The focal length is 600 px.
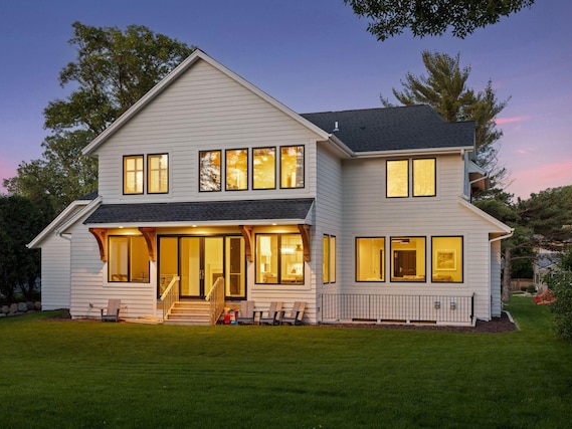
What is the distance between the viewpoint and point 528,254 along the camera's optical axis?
46109 mm

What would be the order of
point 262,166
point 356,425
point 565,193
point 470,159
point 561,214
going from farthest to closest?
point 565,193 > point 561,214 > point 470,159 > point 262,166 > point 356,425

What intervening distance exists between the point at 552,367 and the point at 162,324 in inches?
482

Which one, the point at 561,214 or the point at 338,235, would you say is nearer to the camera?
the point at 338,235

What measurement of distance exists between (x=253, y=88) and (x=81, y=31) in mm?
20077

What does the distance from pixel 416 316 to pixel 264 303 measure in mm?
5349

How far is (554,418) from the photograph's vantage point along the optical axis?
302 inches

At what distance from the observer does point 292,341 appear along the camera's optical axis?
49.7 feet

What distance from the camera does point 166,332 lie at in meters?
17.3

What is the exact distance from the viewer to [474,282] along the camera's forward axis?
20.3 meters

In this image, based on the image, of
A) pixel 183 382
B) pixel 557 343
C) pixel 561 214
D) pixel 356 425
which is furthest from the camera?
pixel 561 214

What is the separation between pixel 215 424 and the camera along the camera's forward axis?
283 inches

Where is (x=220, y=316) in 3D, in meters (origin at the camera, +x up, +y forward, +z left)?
(-3.34, 19.51, 2.13)

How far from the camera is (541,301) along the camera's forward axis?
91.5 feet

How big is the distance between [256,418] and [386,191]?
1482cm

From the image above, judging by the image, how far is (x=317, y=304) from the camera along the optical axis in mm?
18873

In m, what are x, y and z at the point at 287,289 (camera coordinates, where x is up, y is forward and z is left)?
(-2.40, 19.09, -0.03)

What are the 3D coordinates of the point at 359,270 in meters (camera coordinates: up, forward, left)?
(-2.03, 21.57, -2.64)

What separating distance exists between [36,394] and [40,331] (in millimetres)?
10057

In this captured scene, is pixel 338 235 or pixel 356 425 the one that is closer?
pixel 356 425

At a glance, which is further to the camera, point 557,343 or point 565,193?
point 565,193

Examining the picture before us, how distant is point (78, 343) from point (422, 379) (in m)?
9.19

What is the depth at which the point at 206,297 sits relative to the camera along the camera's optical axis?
19.4 metres
